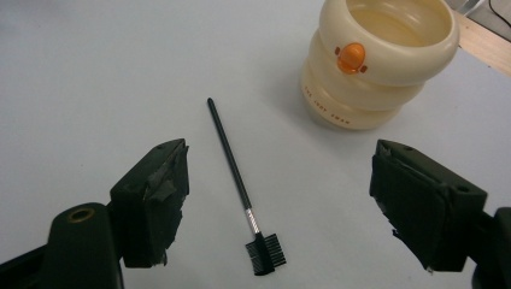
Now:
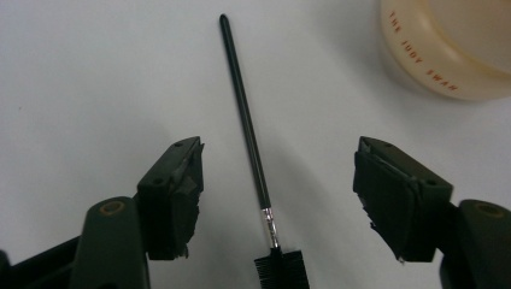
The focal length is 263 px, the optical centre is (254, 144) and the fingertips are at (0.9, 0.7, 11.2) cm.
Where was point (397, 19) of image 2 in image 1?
[308, 90]
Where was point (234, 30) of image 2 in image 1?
[217, 107]
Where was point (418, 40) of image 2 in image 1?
[321, 99]
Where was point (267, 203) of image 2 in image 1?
[249, 204]
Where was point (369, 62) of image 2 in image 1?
[300, 114]
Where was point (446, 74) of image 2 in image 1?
[340, 115]
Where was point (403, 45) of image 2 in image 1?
[315, 102]
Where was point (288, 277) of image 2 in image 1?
[269, 253]
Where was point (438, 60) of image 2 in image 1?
[333, 108]
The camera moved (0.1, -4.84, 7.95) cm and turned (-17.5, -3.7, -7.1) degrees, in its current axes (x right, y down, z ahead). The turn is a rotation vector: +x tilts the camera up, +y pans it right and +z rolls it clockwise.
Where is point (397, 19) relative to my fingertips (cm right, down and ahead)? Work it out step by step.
Same point in image 1: (308, 90)
Lens distortion: small
Corrected for the turn = (308, 90) rotated by (17.5, 3.7, 7.1) degrees = (346, 6)
Parallax in x = 346 - 397 = -51 px
Pixels from centre = 346 - 254 = 92 px
Depth = (focal length * move right - pixels from centre * move ahead) / parallax = (263 * 0.1 - 92 * 7.95) / (-51) = (26.3 - 731.4) / (-51) = -705.1 / (-51) = 13.8 cm
Right of the camera = (x - centre x) * depth / focal length = (397 - 254) * 13.8 / 263 = 7.5 cm
Down from the camera = (y - centre y) * depth / focal length = (19 - 144) * 13.8 / 263 = -6.6 cm
From the fingertips = (right, down, depth) - fingertips = (7.5, -6.6, 13.8) - (0.9, 0.7, 11.2) = (6.6, -7.3, 2.6) cm
Would the fingertips close on that exact spot? no
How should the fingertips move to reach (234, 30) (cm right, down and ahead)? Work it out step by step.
Same point in image 1: (217, 107)
Lens distortion: small
Corrected for the turn = (217, 107) rotated by (17.5, 3.7, 7.1) degrees = (242, 15)
Parallax in y = 15 - 30 = -15 px
Pixels from centre = 15 - 144 = -129 px
Depth = (focal length * move down - pixels from centre * move ahead) / parallax = (263 * (-4.84) - (-129) * 7.95) / (-15) = (-1272.92 - (-1025.55)) / (-15) = -247.37 / (-15) = 16.5 cm
Right of the camera = (x - centre x) * depth / focal length = (234 - 254) * 16.5 / 263 = -1.3 cm
Down from the camera = (y - centre y) * depth / focal length = (30 - 144) * 16.5 / 263 = -7.2 cm
From the fingertips = (right, down, depth) - fingertips = (-1.3, -7.2, 16.5) - (0.9, 0.7, 11.2) = (-2.2, -7.9, 5.3) cm
Would the fingertips close on that exact spot? no
